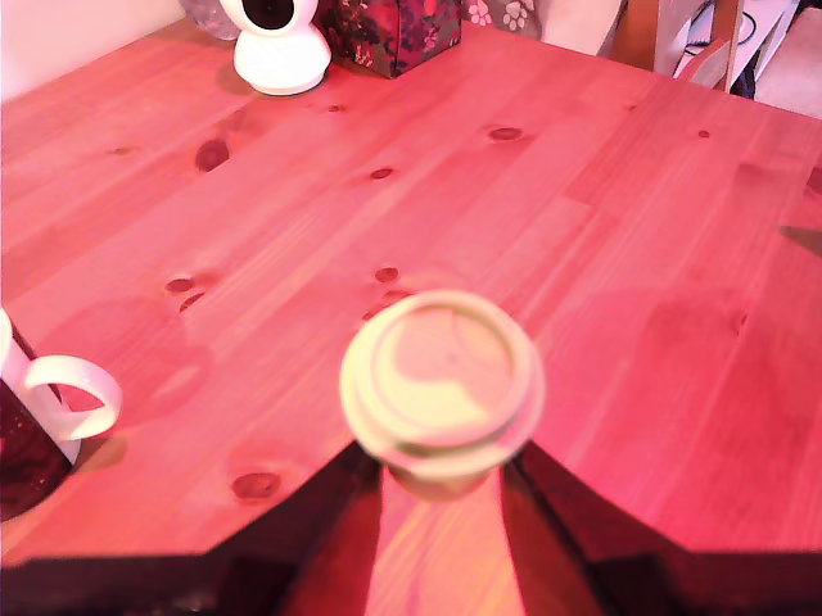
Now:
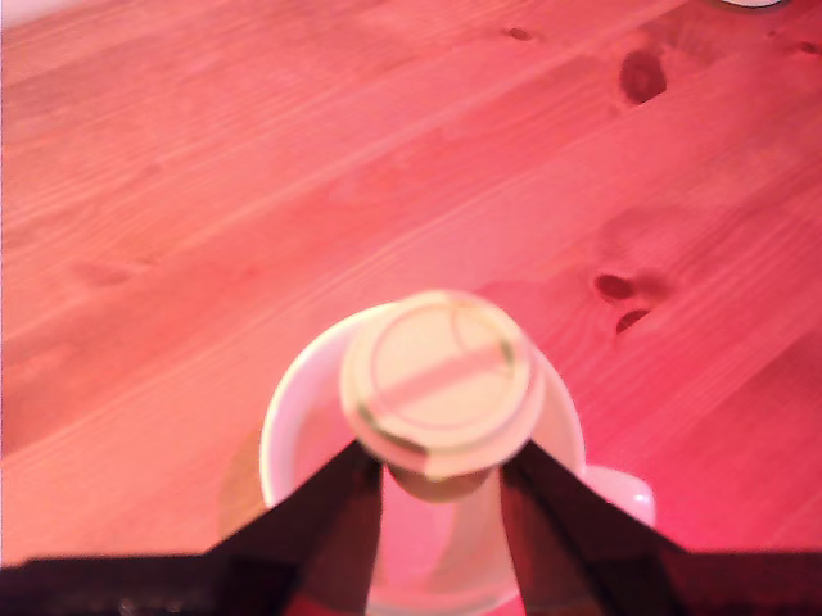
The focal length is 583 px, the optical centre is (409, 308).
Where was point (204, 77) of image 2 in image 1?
out of view
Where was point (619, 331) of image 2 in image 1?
[181, 311]
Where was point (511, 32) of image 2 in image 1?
[115, 151]
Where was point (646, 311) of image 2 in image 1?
[202, 293]
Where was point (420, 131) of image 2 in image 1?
[38, 229]
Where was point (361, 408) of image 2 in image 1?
moved
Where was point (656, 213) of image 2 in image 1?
[215, 233]
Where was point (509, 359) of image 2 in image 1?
moved
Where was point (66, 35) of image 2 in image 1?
out of view
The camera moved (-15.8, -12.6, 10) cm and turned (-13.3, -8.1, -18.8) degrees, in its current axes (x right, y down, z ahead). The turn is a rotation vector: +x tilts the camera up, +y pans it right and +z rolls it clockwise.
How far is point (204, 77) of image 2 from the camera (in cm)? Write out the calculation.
In image 1: out of view, so can't triangulate
Depth ≈ 31.3 cm
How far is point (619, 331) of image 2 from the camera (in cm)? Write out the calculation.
In image 1: (181, 311)
Lens distortion: small
With the camera's turn undone = (181, 311) rotated by (13.3, 8.1, 18.8) degrees = (297, 117)
Parallax in x = 297 - 619 = -322 px
Pixels from centre = 297 - 409 = -112 px
Depth = (focal length * move right - pixels from centre * move ahead) / parallax = (583 * (-15.8) - (-112) * 10) / (-322) = (-9211.4 - (-1120)) / (-322) = -8091.4 / (-322) = 25.1 cm
